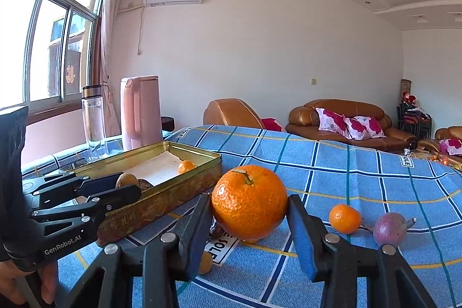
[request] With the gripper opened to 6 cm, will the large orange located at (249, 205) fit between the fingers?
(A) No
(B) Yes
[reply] B
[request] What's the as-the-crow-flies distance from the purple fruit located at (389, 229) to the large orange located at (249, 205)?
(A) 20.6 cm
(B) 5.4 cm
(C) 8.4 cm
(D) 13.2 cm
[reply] A
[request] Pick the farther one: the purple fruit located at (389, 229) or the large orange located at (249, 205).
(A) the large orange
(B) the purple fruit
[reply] B
